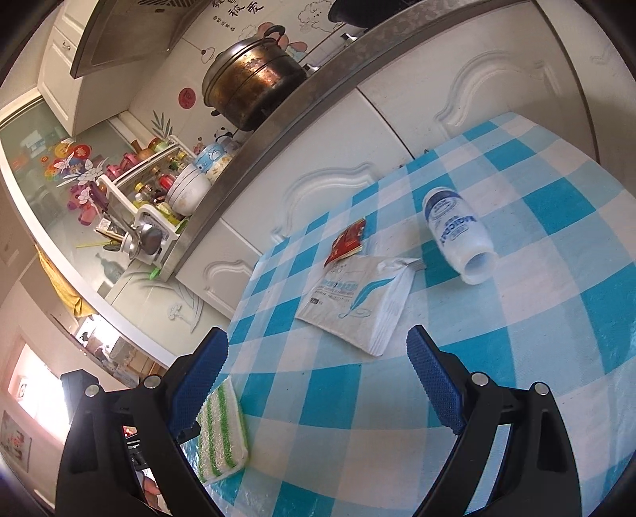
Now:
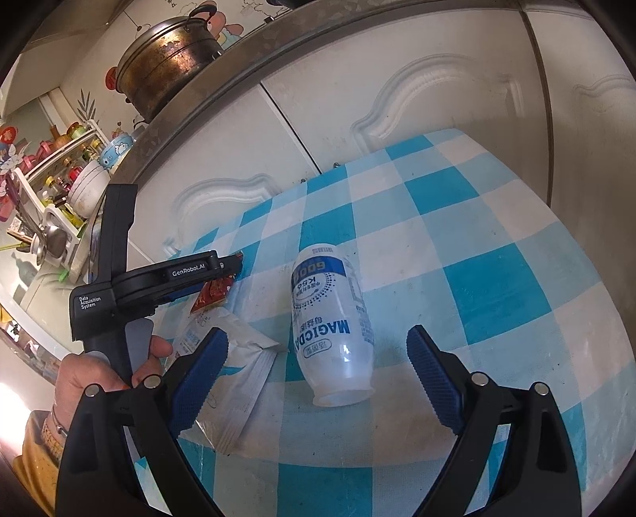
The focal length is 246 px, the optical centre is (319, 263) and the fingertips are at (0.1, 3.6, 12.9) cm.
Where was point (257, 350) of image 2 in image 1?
[402, 266]
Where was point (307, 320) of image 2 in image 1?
[448, 219]
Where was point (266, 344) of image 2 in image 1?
[409, 261]
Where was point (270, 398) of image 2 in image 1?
[415, 303]
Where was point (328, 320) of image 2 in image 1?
[462, 216]
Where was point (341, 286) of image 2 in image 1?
[463, 202]
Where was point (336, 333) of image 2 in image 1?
[469, 221]
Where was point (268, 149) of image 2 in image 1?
[369, 141]
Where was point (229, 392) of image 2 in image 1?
[382, 300]
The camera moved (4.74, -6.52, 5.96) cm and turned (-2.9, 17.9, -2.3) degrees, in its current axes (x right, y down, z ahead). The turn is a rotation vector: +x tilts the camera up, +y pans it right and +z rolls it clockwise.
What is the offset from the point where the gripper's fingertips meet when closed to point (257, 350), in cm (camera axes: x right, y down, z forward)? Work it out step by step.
In image 1: (402, 266)
Lens distortion: small
With the camera's turn undone = (402, 266) rotated by (2.9, -17.9, 2.3) degrees = (322, 255)
Parallax in y = 255 - 350 = -95 px
Pixels from centre = 255 - 263 = -8 px
Depth = (focal length * move down - pixels from centre * move ahead) / parallax = (246 * (-6.52) - (-8) * 5.96) / (-95) = (-1603.92 - (-47.68)) / (-95) = -1556.24 / (-95) = 16.4 cm
Right of the camera ≈ -4.5 cm
Down from the camera ≈ 6.2 cm
Offset = (right, down, depth) - fingertips = (-4.5, 6.2, 16.4) - (0.1, 3.6, 12.9) = (-4.6, 2.6, 3.5) cm
Would the fingertips close on that exact spot? no
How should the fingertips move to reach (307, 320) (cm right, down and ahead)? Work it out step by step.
In image 1: (448, 219)
Lens distortion: significant, but it mostly cancels in the depth
With the camera's turn undone = (448, 219) rotated by (2.9, -17.9, 2.3) degrees = (364, 214)
Parallax in y = 214 - 320 = -106 px
Pixels from centre = 214 - 263 = -49 px
Depth = (focal length * move down - pixels from centre * move ahead) / parallax = (246 * (-6.52) - (-49) * 5.96) / (-106) = (-1603.92 - (-292.04)) / (-106) = -1311.88 / (-106) = 12.4 cm
Right of the camera = (x - centre x) * depth / focal length = (307 - 319) * 12.4 / 246 = -0.6 cm
Down from the camera = (y - centre y) * depth / focal length = (320 - 263) * 12.4 / 246 = 2.9 cm
Offset = (right, down, depth) - fingertips = (-0.6, 2.9, 12.4) - (0.1, 3.6, 12.9) = (-0.7, -0.7, -0.5) cm
Would the fingertips close on that exact spot? yes
